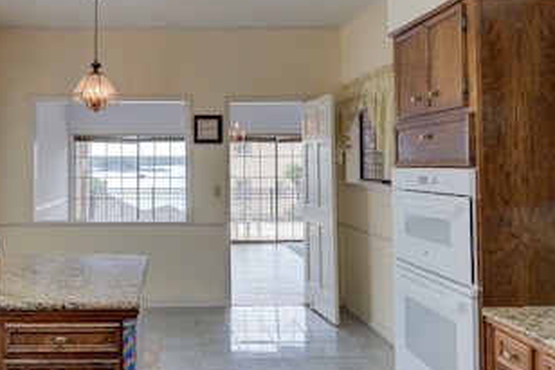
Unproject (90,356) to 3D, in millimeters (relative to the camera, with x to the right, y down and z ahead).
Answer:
(-709, 647, 1984)

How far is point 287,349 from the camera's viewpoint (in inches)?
174

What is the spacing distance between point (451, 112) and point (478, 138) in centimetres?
19

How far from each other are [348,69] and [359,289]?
2.09 meters

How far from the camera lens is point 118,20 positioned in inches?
189

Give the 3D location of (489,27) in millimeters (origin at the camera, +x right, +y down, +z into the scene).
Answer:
(763, -593, 2171)

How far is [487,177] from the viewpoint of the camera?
86.0 inches

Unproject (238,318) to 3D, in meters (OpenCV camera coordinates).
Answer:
(-0.40, 1.24, 5.18)

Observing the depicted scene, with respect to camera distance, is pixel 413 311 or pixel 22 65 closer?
pixel 413 311

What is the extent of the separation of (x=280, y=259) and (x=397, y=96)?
598 centimetres

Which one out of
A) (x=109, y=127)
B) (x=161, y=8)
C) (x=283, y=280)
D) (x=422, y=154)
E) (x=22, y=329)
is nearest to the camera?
(x=22, y=329)

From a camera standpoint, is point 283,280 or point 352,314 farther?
point 283,280

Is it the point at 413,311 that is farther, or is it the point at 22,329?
the point at 413,311

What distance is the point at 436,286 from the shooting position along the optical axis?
246 centimetres

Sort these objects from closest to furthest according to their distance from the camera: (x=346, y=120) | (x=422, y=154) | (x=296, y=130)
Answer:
(x=422, y=154) → (x=346, y=120) → (x=296, y=130)

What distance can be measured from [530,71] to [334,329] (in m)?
3.27

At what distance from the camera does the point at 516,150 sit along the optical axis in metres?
2.21

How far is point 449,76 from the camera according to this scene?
7.63ft

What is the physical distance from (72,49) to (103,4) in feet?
3.08

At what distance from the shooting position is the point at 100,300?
198 cm

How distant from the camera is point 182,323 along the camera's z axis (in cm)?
488

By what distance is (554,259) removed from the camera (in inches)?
89.5

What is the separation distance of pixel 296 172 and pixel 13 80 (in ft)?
20.1
